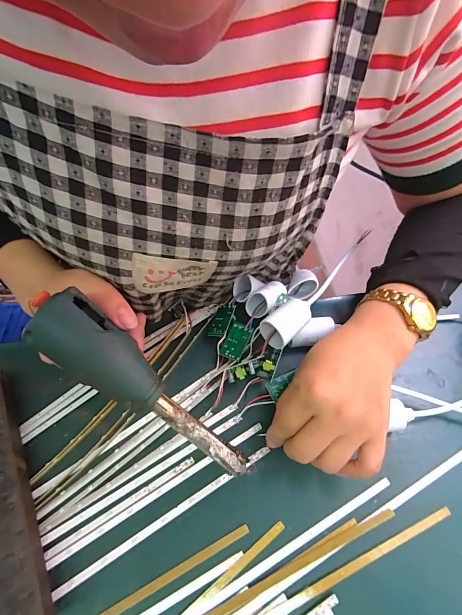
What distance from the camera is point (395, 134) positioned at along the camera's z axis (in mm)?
262

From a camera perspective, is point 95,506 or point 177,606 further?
point 95,506

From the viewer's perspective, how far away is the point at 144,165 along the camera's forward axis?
0.200 metres

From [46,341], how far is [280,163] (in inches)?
6.83

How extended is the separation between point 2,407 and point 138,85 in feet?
0.887

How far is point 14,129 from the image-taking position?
18.7cm

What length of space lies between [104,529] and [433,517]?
0.259m

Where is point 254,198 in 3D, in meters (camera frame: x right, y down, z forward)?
(0.016, -0.068, 0.211)

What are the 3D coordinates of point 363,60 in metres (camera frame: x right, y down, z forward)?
(0.078, -0.141, 0.198)

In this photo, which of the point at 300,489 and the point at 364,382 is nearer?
the point at 364,382

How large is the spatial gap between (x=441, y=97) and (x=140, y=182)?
0.730 ft

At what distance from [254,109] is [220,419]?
0.232 meters

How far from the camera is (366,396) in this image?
0.209 m

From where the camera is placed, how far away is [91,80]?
176mm

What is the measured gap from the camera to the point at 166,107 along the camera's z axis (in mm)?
188

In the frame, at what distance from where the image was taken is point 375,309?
0.832ft

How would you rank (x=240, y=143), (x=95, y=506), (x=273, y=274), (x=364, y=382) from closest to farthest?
(x=240, y=143), (x=364, y=382), (x=95, y=506), (x=273, y=274)

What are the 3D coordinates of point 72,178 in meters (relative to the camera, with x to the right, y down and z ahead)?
(-0.095, -0.076, 0.200)

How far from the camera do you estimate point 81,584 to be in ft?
0.691

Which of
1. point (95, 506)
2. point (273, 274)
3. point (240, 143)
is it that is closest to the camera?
point (240, 143)

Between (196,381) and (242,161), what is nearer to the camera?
(242,161)

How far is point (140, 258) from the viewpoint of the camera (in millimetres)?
224

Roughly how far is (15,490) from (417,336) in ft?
1.099
